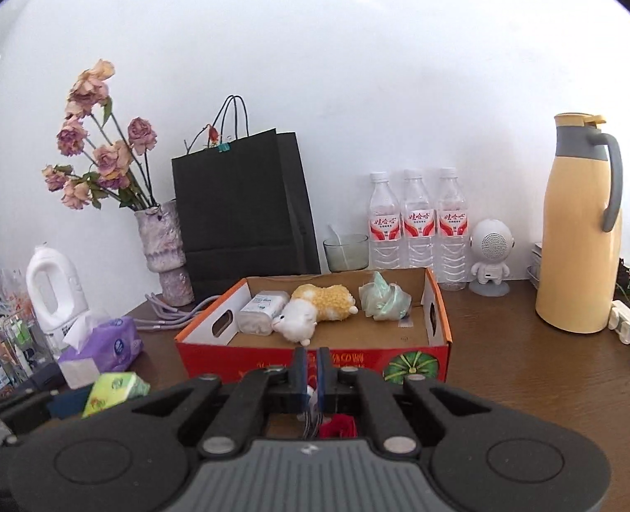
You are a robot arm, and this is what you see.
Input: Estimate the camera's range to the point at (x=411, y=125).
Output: 51.5 cm
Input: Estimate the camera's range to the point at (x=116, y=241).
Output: 80.3 cm
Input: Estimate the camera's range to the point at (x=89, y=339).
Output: 37.7 cm
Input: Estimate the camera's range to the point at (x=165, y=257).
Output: 61.9 cm
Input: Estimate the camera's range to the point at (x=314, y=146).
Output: 57.7 cm
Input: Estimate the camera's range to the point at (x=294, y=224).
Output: 52.3 cm
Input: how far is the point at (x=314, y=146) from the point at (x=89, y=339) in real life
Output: 52.9 cm
